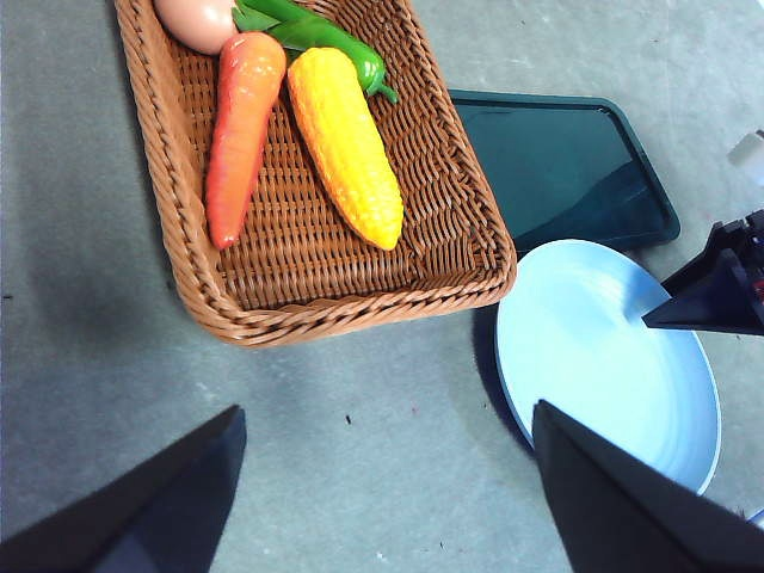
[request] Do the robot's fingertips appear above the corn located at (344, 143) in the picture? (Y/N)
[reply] N.
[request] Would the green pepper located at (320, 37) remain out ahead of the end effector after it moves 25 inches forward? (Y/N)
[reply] N.
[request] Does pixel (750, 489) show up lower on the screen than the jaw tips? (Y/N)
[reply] Y.
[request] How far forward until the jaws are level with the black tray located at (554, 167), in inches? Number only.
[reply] 15.4
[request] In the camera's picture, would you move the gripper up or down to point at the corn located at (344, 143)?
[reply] up
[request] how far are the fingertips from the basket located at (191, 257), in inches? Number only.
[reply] 6.3
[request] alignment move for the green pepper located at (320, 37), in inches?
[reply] 1.9 left, then 4.0 up
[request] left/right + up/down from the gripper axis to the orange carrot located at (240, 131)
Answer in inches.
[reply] 3.4 left, then 1.8 up
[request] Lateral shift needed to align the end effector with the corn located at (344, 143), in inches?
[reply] 1.1 left
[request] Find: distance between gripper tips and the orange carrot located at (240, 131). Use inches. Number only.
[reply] 9.5
